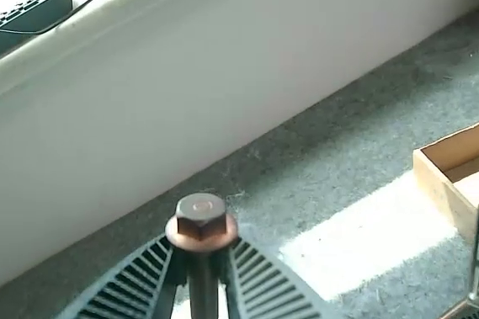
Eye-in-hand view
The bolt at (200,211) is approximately 1.6 cm in width.
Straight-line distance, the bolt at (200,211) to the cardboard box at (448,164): 37.3 cm.
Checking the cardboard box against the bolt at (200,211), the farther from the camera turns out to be the cardboard box.
